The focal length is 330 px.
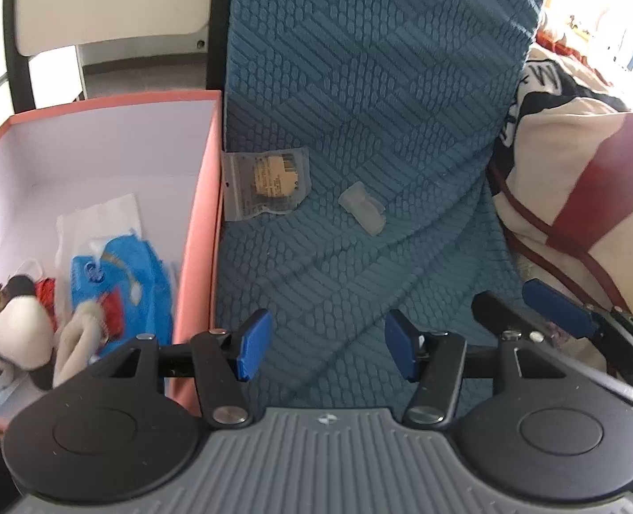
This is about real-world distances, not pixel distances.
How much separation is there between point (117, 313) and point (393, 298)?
0.258 meters

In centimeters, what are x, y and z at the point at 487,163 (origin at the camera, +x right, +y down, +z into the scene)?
(23.9, -13.0, 41.0)

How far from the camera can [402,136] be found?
389mm

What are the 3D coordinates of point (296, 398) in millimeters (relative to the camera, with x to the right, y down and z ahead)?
(-18, 118, 258)

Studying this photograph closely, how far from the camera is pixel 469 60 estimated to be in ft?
1.020

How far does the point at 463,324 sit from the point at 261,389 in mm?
216

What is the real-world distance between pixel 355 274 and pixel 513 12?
1.223ft

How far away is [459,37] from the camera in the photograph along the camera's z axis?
29.1 centimetres

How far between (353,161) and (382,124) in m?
0.059

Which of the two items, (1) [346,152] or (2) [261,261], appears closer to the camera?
(2) [261,261]

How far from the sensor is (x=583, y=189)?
271mm

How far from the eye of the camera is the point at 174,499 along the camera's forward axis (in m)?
0.039

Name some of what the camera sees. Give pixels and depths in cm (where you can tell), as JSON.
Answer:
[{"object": "blue cover", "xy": [374, 93], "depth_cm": 33.9}, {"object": "small clear packet", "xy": [362, 207]}, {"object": "pink box", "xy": [198, 227]}]

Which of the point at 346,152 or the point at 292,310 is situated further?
the point at 346,152

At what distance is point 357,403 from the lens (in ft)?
0.859

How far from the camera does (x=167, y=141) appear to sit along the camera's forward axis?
351 millimetres

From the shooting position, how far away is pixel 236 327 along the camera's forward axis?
29.0 centimetres
